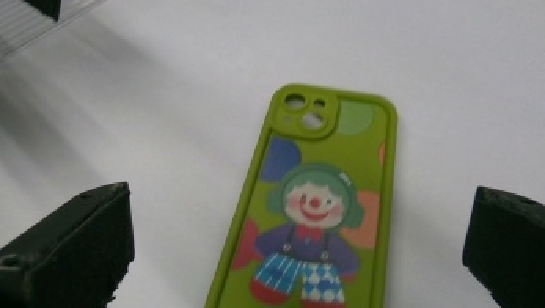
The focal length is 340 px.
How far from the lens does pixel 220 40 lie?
0.27m

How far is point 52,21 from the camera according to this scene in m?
0.29

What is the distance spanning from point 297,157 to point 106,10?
23.2 centimetres

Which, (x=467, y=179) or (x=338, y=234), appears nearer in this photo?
(x=338, y=234)

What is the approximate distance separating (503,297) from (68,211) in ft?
0.33

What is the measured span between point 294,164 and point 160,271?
8.8 centimetres

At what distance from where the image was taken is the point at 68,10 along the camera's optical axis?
0.30 meters

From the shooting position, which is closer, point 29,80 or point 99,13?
point 29,80

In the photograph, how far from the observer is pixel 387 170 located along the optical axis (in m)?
0.18

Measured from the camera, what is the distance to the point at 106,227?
2.93 inches

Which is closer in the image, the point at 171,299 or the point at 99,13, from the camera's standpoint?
the point at 171,299

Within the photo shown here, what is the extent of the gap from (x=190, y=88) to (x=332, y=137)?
0.349 feet

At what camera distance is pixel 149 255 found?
0.565 ft

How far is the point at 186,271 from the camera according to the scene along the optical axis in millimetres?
167

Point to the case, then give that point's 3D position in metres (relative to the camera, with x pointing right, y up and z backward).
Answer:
(308,222), at (0.018, -0.034, -0.166)

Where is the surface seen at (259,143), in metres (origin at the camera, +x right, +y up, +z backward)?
(-0.007, 0.006, -0.195)

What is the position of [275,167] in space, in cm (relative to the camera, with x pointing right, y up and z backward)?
(0.2, -0.7, -18.6)

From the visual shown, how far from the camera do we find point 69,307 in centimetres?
6.2
